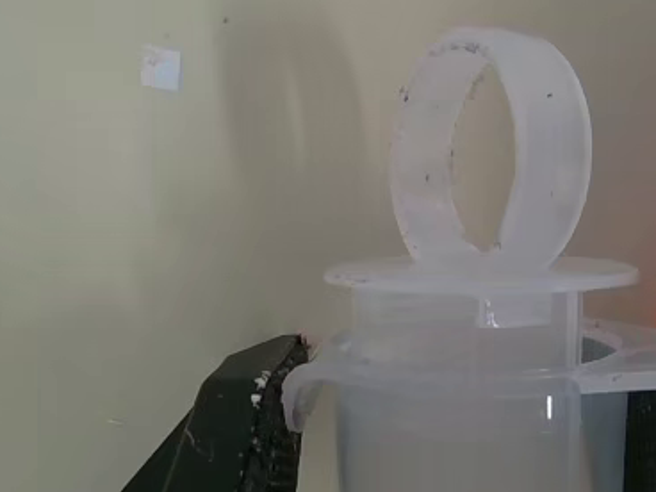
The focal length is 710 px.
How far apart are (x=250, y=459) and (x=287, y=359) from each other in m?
0.022

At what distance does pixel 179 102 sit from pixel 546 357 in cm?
6.6

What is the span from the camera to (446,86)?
0.271 ft

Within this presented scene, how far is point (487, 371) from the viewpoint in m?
0.075

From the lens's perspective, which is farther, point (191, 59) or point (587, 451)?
point (191, 59)

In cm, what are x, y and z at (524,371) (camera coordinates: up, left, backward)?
(-1.4, -2.1, -7.4)

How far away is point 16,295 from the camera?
0.335 feet

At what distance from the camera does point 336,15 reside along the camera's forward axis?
11.3cm

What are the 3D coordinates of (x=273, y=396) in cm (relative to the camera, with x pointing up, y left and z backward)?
(-1.8, 0.6, -8.4)

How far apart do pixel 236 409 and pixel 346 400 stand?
0.52 inches

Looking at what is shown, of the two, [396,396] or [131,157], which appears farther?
[131,157]

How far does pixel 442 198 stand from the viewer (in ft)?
0.278

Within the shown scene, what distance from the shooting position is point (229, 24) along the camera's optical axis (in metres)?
0.110

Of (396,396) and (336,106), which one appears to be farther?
(336,106)

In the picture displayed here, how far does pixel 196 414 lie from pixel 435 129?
4.3 centimetres

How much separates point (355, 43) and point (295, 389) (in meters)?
0.058

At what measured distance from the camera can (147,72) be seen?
0.107 meters

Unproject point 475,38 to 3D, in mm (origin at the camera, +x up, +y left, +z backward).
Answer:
(23, -16, -78)

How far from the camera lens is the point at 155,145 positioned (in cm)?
10.7

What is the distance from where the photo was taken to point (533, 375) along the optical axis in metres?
0.073
